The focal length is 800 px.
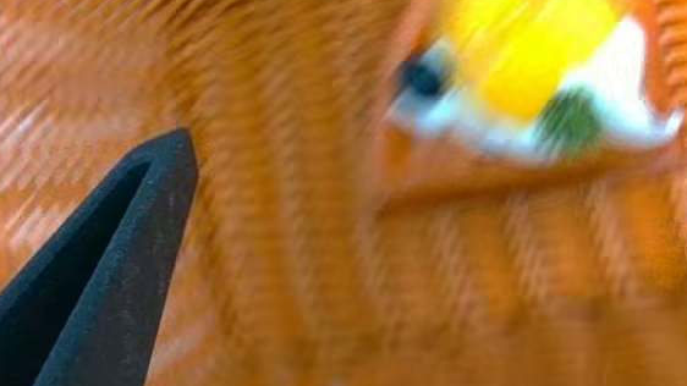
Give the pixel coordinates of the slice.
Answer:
(533, 43)

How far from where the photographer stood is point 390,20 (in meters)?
0.252

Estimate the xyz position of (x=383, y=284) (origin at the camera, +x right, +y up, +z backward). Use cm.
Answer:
(1.3, -2.9, -25.1)

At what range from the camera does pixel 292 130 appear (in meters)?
0.261

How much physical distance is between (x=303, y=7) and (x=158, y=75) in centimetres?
5.4

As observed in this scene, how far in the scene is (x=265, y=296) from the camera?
26.3 cm

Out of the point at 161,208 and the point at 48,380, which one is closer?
the point at 48,380

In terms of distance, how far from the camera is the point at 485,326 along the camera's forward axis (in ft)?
0.793

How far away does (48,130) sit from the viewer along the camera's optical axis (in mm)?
232

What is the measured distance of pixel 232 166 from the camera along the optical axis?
0.267m

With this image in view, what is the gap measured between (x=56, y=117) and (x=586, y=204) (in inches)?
6.16

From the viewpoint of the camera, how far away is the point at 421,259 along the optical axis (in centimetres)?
24.7

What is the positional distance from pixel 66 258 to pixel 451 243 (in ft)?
0.532

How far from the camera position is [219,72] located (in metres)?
0.270

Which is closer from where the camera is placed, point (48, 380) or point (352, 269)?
point (48, 380)

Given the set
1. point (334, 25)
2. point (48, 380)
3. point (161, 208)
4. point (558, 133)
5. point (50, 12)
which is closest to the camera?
point (48, 380)

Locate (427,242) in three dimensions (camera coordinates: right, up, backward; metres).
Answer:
(0.027, -0.015, -0.247)

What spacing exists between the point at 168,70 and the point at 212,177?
4.0 cm
